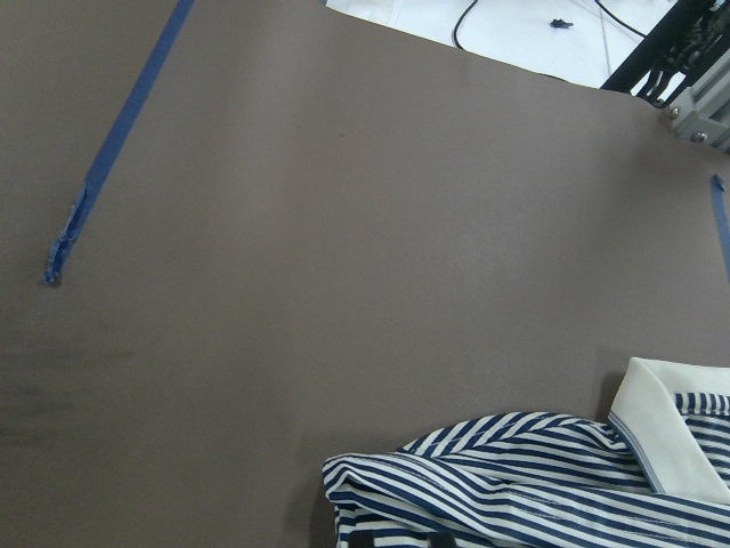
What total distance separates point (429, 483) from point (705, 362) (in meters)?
0.205

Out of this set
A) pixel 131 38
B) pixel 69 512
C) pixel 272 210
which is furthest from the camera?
pixel 131 38

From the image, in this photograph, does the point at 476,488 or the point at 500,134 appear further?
the point at 500,134

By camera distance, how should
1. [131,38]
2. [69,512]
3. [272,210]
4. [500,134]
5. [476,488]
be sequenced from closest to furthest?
[69,512]
[476,488]
[272,210]
[131,38]
[500,134]

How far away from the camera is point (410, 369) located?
10.68 inches

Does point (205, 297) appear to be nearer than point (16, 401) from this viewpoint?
No

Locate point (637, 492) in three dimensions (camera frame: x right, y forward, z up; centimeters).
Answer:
(13.7, 26.6, -10.8)

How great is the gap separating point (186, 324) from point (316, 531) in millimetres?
112

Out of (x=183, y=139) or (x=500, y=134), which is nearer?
(x=183, y=139)

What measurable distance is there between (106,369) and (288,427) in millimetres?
86

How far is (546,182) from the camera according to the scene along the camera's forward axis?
1.176ft

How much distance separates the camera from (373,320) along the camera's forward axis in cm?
28.0

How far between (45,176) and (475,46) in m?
0.471

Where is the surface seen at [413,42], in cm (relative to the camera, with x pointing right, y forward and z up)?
(3.6, 39.4, 17.4)

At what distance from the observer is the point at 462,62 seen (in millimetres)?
398

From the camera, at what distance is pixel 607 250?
1.123 ft

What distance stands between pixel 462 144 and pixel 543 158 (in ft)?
0.196

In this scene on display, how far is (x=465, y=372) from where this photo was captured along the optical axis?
278 mm

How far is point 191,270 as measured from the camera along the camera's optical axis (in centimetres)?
27.0

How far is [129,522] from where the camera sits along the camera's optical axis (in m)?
0.214

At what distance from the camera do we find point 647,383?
286mm

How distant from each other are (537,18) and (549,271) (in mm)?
450

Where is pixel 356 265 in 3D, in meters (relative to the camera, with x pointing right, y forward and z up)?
(-0.005, 0.293, 0.006)
